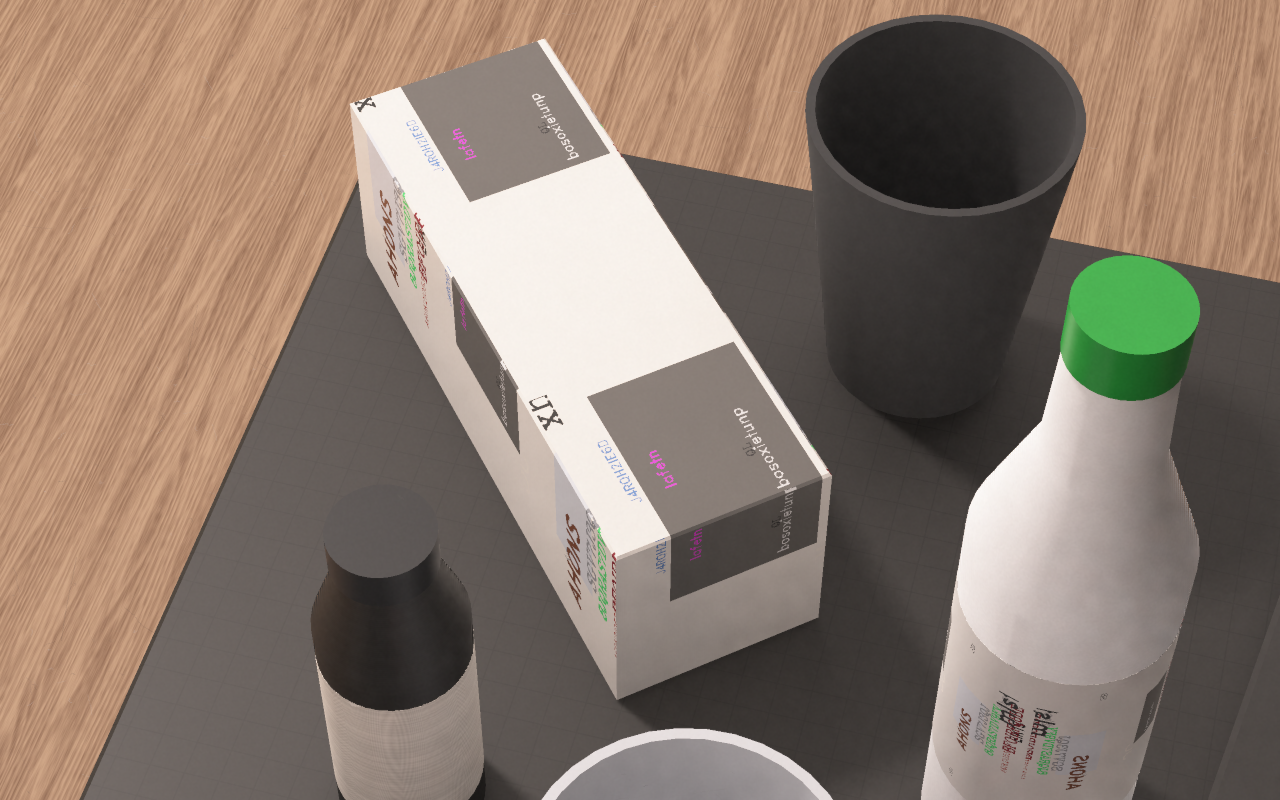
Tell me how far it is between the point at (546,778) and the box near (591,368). Approx. 12.3 centimeters
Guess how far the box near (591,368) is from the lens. Approx. 81.8 centimeters
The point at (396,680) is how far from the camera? Approx. 73.0 centimeters
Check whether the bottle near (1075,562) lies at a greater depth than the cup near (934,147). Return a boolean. False
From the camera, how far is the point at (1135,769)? Approx. 76.0 centimeters
